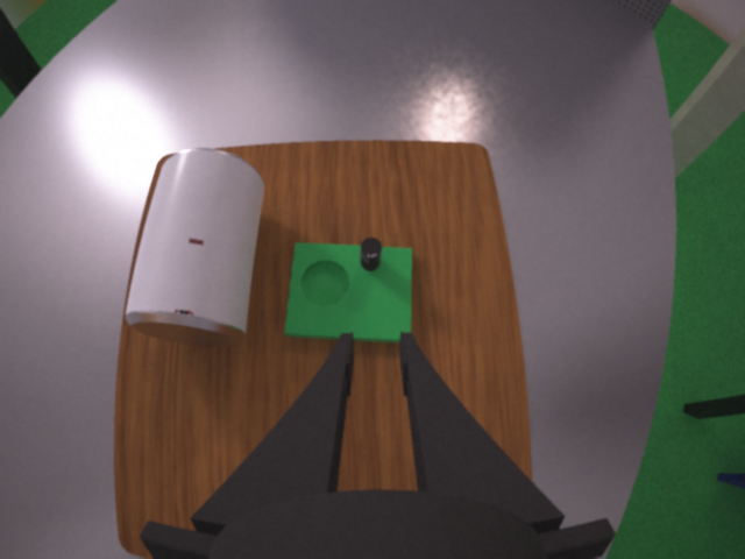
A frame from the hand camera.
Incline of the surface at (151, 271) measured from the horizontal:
12 degrees
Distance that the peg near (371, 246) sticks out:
0.024 meters
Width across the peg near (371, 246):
0.013 meters
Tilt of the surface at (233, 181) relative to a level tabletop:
46 degrees
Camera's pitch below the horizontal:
70 degrees
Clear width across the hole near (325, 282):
0.032 meters
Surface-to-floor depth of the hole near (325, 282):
0.006 meters
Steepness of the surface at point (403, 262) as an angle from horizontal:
0 degrees
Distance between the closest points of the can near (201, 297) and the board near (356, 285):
0.026 meters
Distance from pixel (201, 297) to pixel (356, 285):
0.102 meters
